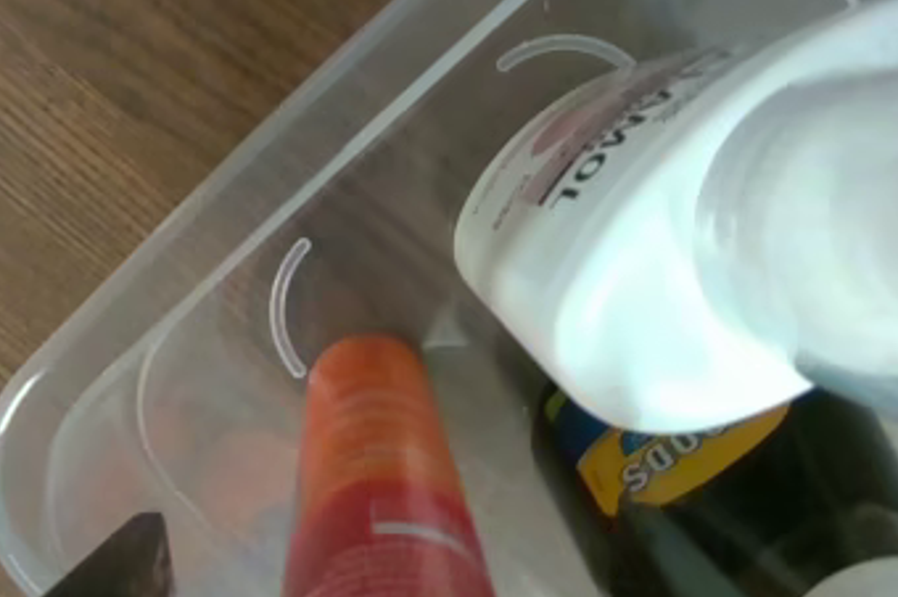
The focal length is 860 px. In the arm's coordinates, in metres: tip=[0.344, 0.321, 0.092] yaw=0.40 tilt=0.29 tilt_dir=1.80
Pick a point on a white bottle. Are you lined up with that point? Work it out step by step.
White bottle: pixel (680, 225)
Spot straight below the gripper: (338, 361)
Error right in the picture ≈ 0.033 m
Error up in the picture ≈ 0.037 m
Picture right, in the arm's axes = (cos(yaw), sin(yaw)) = (cos(0.40), sin(0.40)) = (0.921, 0.389)
Picture up, in the arm's axes = (-sin(yaw), cos(yaw)) = (-0.389, 0.921)
Move = error right · picture right + error up · picture up = 0.033 · (0.921, 0.389) + 0.037 · (-0.389, 0.921) = (0.016, 0.047) m
New position = tip + move = (0.344, 0.321) + (0.016, 0.047) = (0.360, 0.368) m
Distance to move = √(0.016² + 0.047²) = 0.050 m
Lined up (within 0.02 m)? 0.050 ≥ 0.02, so no
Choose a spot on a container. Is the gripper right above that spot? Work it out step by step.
Container: pixel (35, 466)
Spot straight below the gripper: (338, 361)
Error right in the picture ≈ -0.036 m
Error up in the picture ≈ 0.011 m (measured parallel to the ground, though from here the point appears below the landing spot)
Picture right, in the arm's axes = (cos(yaw), sin(yaw)) = (cos(0.40), sin(0.40)) = (0.921, 0.389)
Picture up, in the arm's axes = (-sin(yaw), cos(yaw)) = (-0.389, 0.921)
Move = error right · picture right + error up · picture up = -0.036 · (0.921, 0.389) + 0.011 · (-0.389, 0.921) = (-0.037, -0.004) m
New position = tip + move = (0.344, 0.321) + (-0.037, -0.004) = (0.307, 0.317) m
Distance to move = √((-0.037)² + (-0.004)²) = 0.037 m
Lined up (within 0.02 m)? 0.037 ≥ 0.02, so no
